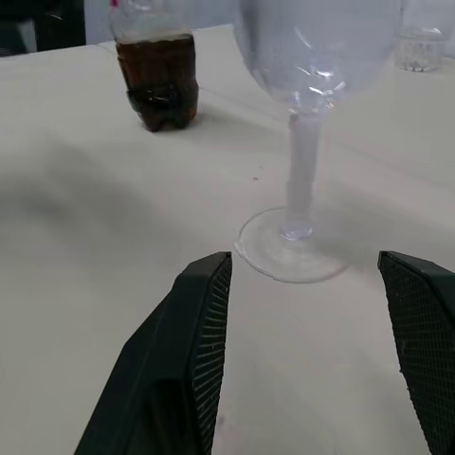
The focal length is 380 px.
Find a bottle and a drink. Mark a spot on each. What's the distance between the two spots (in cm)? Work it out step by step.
Bottle: pixel (155, 43), depth ~ 32.2 cm
Drink: pixel (157, 68), depth ~ 33.2 cm
Gap in the image plane ~ 1.8 cm
Depth gap = 33.2 - 32.2 = 1.0 cm
Straight-line distance = sqrt(gap in the image plane**2 + depth gap**2) = sqrt(1.8**2 + 1.0**2) = 2.1 cm
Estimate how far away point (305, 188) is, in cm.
21.4
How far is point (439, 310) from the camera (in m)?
0.069
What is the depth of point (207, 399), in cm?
6.6
